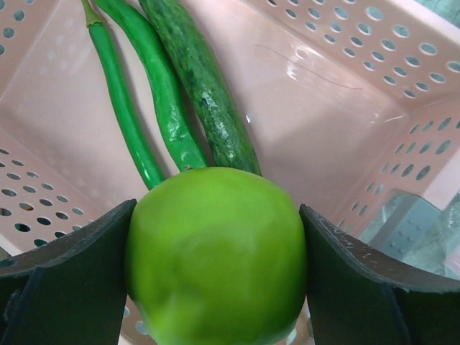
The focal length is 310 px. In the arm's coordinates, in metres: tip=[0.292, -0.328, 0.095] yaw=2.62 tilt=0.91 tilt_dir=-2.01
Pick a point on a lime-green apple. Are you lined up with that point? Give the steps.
Lime-green apple: pixel (216, 251)
Spot straight below the gripper: (222, 210)
Gap right in the image: about 0.007 m
Gap up in the image: about -0.008 m
Image right, in the arm's axes = (cos(yaw), sin(yaw)) = (cos(2.62), sin(2.62)) = (-0.867, 0.498)
Image up, in the arm's axes = (-sin(yaw), cos(yaw)) = (-0.498, -0.867)
Move = gap right * image right + gap up * image up = 0.007 * (-0.867, 0.498) + (-0.008) * (-0.498, -0.867) = (-0.002, 0.010) m
Goal = tip + move = (0.292, -0.328) + (-0.002, 0.010) = (0.290, -0.318) m
Length of the move = sqrt((-0.002)^2 + 0.010^2) = 0.010 m
Lined up (within 0.02 m)? 0.010 < 0.02, so yes
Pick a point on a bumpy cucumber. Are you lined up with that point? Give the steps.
Bumpy cucumber: pixel (208, 86)
Spot straight below the gripper: (222, 210)
Gap right in the image: about -0.016 m
Gap up in the image: about 0.073 m
Image right, in the arm's axes = (cos(yaw), sin(yaw)) = (cos(2.62), sin(2.62)) = (-0.867, 0.498)
Image up, in the arm's axes = (-sin(yaw), cos(yaw)) = (-0.498, -0.867)
Move = gap right * image right + gap up * image up = -0.016 * (-0.867, 0.498) + 0.073 * (-0.498, -0.867) = (-0.022, -0.071) m
Goal = tip + move = (0.292, -0.328) + (-0.022, -0.071) = (0.270, -0.399) m
Length of the move = sqrt((-0.022)^2 + (-0.071)^2) = 0.074 m
Lined up (within 0.02 m)? 0.074 >= 0.02, so no
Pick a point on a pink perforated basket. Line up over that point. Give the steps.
Pink perforated basket: pixel (333, 94)
Spot straight below the gripper: (222, 210)
Gap right in the image: about 0.066 m
Gap up in the image: about 0.074 m
Image right, in the arm's axes = (cos(yaw), sin(yaw)) = (cos(2.62), sin(2.62)) = (-0.867, 0.498)
Image up, in the arm's axes = (-sin(yaw), cos(yaw)) = (-0.498, -0.867)
Move = gap right * image right + gap up * image up = 0.066 * (-0.867, 0.498) + 0.074 * (-0.498, -0.867) = (-0.094, -0.031) m
Goal = tip + move = (0.292, -0.328) + (-0.094, -0.031) = (0.198, -0.359) m
Length of the move = sqrt((-0.094)^2 + (-0.031)^2) = 0.099 m
Lined up already (within 0.02 m)? 0.099 >= 0.02, so no
